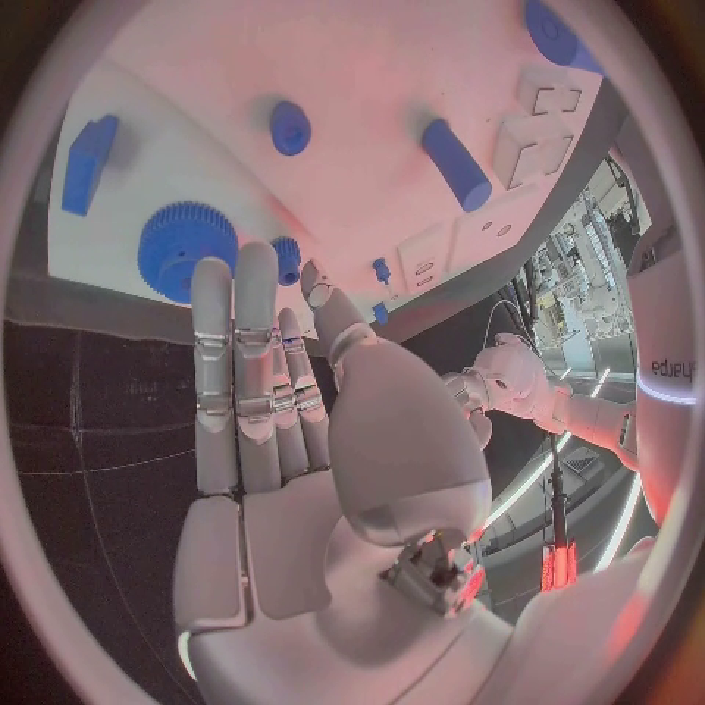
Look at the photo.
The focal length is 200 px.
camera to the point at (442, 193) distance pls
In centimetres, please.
12.1 centimetres
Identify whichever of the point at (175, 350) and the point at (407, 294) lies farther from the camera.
the point at (175, 350)
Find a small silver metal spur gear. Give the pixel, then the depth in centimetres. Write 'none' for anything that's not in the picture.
none
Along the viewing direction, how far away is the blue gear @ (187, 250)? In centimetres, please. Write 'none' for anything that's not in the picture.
8.3 centimetres
